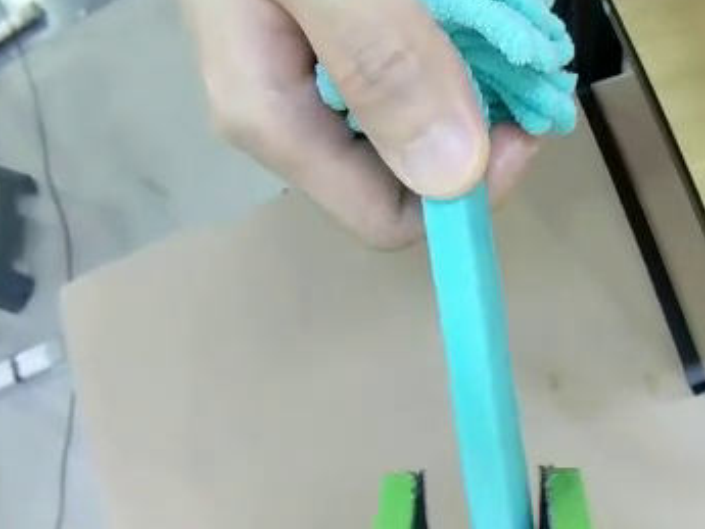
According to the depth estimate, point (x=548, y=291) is 42.9 cm from the camera.
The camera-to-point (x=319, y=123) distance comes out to 14.4 cm.
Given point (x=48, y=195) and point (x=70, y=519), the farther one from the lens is point (x=48, y=195).
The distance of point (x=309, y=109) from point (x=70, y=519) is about 159.1 cm.
